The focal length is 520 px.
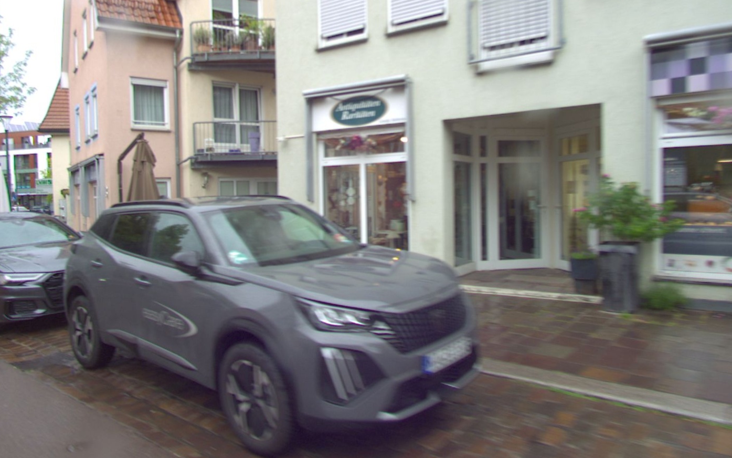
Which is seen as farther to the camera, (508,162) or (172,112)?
(172,112)

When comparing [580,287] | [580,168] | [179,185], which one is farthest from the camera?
[179,185]

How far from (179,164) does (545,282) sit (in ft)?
36.2

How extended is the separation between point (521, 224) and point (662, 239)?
8.91 feet

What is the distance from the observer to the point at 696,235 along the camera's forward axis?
624cm

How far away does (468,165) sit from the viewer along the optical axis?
902 centimetres

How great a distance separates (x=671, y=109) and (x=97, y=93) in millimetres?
14540

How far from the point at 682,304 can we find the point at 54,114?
3288cm

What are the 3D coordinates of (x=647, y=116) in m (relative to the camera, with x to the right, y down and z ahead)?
(3.23, -1.26, 6.21)

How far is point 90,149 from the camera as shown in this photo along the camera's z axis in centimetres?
1630

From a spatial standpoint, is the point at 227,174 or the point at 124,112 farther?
the point at 227,174

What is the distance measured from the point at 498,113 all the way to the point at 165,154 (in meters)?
10.8

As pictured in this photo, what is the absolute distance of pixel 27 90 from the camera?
11361 mm

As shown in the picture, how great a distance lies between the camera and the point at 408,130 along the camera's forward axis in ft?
25.0

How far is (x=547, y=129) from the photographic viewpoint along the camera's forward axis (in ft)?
29.8

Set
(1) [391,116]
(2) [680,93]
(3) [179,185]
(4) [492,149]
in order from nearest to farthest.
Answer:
(2) [680,93] < (1) [391,116] < (4) [492,149] < (3) [179,185]

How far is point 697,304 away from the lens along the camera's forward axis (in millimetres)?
6107

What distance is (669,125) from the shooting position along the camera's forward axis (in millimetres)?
6235

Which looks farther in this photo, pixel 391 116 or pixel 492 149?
pixel 492 149

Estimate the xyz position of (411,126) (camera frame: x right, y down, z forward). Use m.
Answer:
(0.66, -1.47, 7.69)

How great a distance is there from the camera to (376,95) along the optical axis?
791 cm

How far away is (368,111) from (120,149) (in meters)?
9.12

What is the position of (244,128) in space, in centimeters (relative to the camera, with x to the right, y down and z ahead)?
(-380, -303, 1601)
